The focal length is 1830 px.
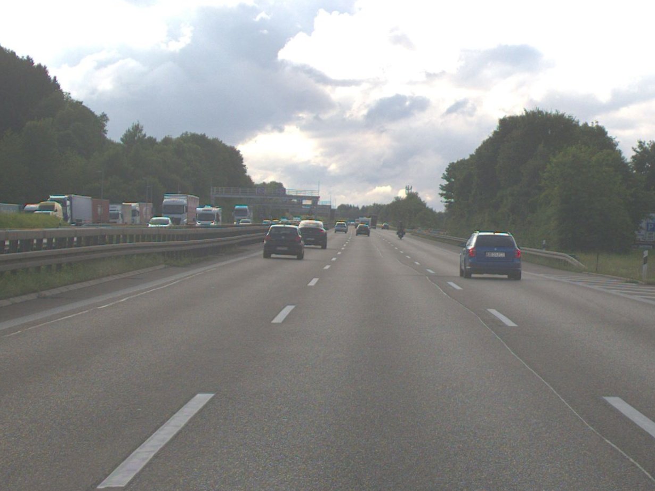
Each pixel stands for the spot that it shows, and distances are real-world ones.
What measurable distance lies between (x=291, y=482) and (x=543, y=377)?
26.1ft

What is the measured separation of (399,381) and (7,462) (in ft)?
22.1

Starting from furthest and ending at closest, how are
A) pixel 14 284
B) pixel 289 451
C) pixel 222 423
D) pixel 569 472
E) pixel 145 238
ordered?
pixel 145 238 → pixel 14 284 → pixel 222 423 → pixel 289 451 → pixel 569 472

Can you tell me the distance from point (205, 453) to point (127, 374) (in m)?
6.49

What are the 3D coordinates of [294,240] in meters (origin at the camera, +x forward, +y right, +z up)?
(76.12, -1.34, 0.20)

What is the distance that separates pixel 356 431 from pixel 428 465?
6.61ft

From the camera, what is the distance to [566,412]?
1494 centimetres

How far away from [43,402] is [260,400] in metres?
1.83

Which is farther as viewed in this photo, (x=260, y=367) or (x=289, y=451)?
(x=260, y=367)

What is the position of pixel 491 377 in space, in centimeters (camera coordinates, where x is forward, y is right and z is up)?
(1831, 165, -132)

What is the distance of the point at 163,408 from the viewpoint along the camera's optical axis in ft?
49.2

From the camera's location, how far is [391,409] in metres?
15.2

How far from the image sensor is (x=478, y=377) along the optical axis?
18.3m

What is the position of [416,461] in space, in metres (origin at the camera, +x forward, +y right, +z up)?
(11.82, 0.57, -1.39)

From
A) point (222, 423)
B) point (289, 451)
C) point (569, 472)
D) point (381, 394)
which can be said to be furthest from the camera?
point (381, 394)

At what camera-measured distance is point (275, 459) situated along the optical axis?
467 inches

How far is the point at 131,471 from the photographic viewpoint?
36.6 ft

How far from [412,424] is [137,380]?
169 inches

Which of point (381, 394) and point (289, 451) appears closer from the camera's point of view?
point (289, 451)

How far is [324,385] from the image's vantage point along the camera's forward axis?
17.2m

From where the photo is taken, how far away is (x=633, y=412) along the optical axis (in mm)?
14857

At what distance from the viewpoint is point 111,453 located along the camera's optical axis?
12191mm

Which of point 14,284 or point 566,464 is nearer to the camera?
point 566,464
